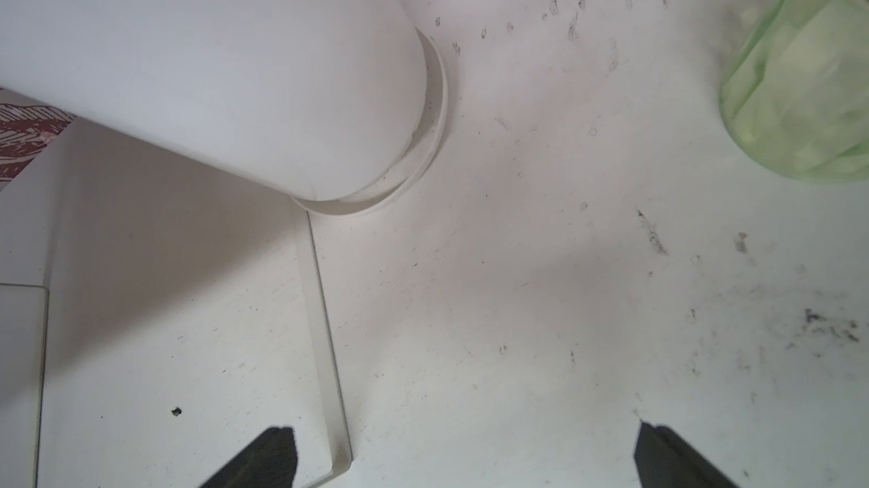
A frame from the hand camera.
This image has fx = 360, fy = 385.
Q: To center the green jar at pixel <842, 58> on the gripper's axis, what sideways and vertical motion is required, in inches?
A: right 4.2 / up 3.3
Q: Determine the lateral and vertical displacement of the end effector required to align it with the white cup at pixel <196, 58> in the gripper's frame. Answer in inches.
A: left 2.8 / up 3.3
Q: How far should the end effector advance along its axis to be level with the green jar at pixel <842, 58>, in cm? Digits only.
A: 5.3
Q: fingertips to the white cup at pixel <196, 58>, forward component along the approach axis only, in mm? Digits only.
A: 41
